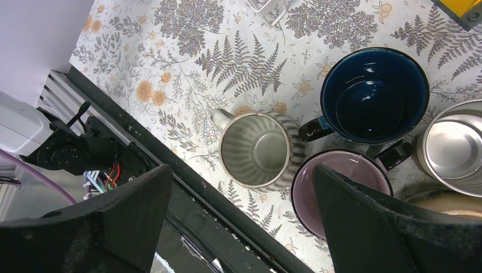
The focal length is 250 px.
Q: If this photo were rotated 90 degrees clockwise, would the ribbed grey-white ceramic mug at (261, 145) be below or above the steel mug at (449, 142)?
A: Above.
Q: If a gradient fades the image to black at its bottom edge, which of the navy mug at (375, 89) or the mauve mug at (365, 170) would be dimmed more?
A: The mauve mug.
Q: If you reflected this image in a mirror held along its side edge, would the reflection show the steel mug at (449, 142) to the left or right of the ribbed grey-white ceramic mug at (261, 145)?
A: Left.
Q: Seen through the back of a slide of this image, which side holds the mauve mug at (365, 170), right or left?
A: Left.
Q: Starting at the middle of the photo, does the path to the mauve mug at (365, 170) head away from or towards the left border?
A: Away from.
